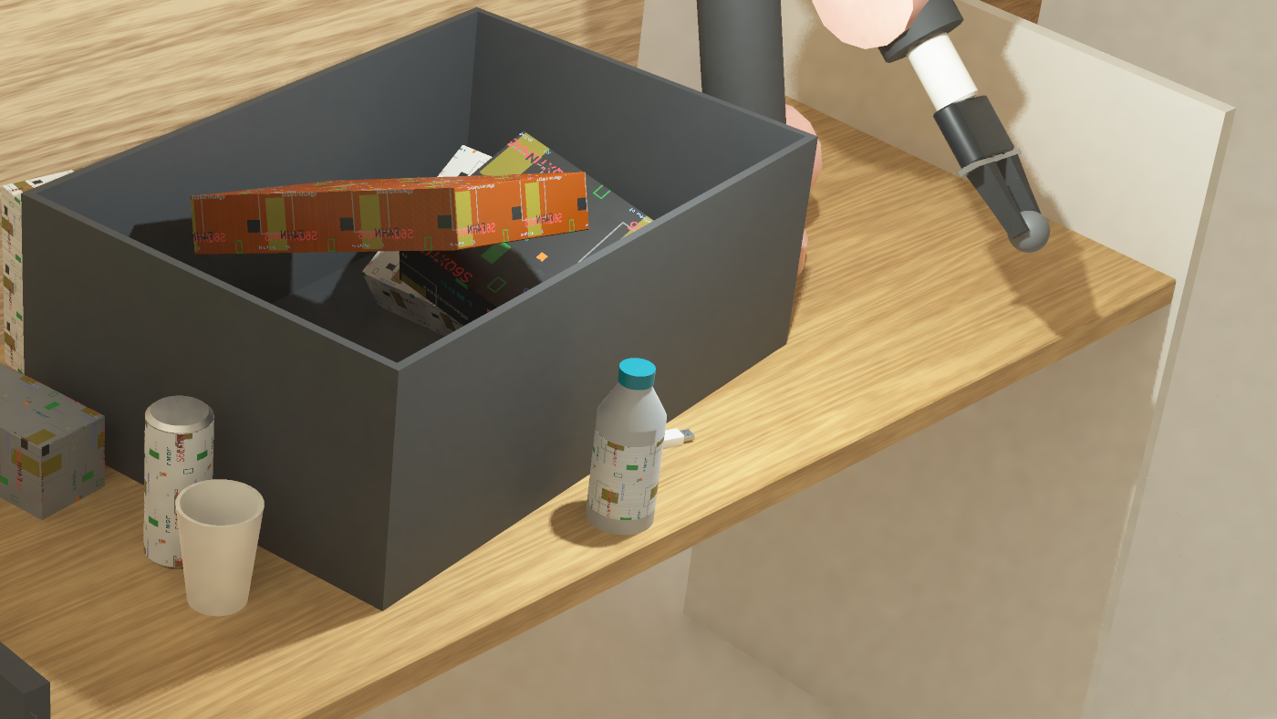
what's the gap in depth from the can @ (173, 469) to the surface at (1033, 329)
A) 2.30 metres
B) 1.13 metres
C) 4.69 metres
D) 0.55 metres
D) 0.55 metres
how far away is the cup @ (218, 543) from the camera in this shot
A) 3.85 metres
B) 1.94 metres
B) 1.94 metres
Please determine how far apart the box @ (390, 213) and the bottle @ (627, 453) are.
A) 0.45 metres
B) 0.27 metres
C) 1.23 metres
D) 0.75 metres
B) 0.27 metres
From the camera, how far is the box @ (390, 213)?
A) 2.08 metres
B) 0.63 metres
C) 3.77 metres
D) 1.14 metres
A) 2.08 metres
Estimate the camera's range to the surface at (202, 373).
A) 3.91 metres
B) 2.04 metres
B) 2.04 metres
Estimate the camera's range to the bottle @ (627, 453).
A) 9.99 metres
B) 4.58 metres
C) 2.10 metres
C) 2.10 metres
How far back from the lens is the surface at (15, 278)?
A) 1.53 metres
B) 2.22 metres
B) 2.22 metres
